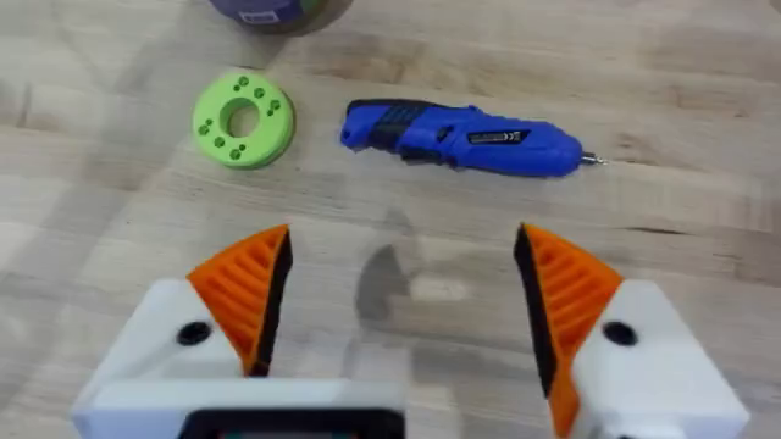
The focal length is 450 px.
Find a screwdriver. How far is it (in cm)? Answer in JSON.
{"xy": [464, 137], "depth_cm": 34.1}
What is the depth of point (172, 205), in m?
0.418
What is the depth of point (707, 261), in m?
0.387
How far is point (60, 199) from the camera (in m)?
0.424
